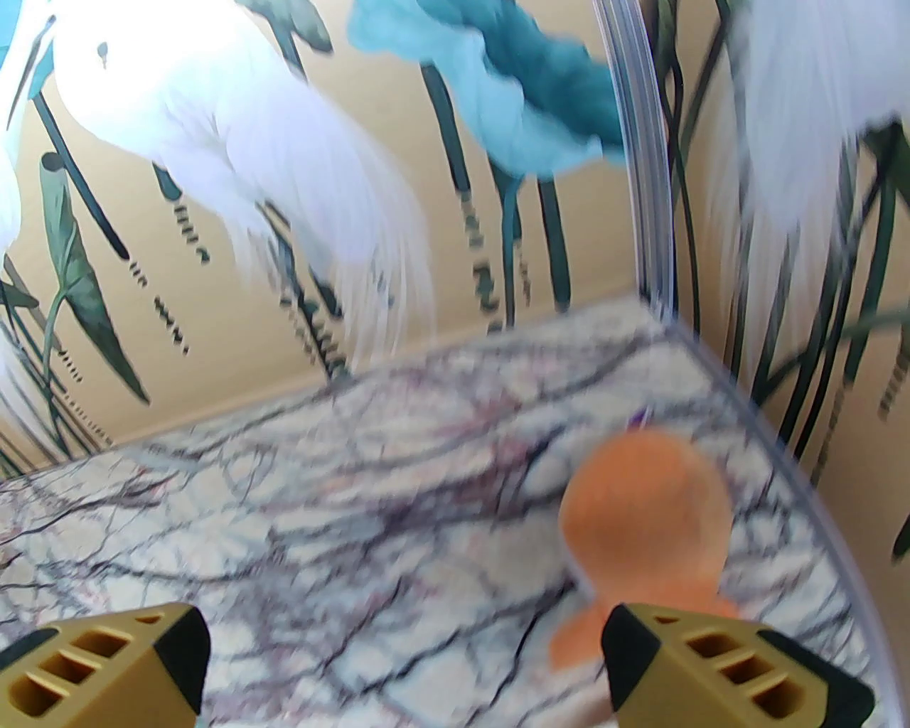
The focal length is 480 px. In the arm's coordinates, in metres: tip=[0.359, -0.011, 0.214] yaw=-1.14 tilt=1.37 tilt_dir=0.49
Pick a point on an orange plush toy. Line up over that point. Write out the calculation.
Orange plush toy: at (645, 514)
Spot straight below the gripper: (516, 717)
Offset right in the picture ≈ 0.088 m
Offset up in the picture ≈ 0.083 m
Picture right, in the arm's axes = (cos(yaw), sin(yaw)) = (cos(-1.14), sin(-1.14)) = (0.418, -0.909)
Picture up, in the arm's axes = (-sin(yaw), cos(yaw)) = (0.909, 0.418)
Move = offset right × picture right + offset up × picture up = 0.088 × (0.418, -0.909) + 0.083 × (0.909, 0.418) = (0.112, -0.045) m
New position = tip + move = (0.359, -0.011) + (0.112, -0.045) = (0.471, -0.056) m
Length of the move = √(0.112² + (-0.045)²) = 0.121 m
Lined up to begin with (within 0.02 m)? 0.121 ≥ 0.02, so no
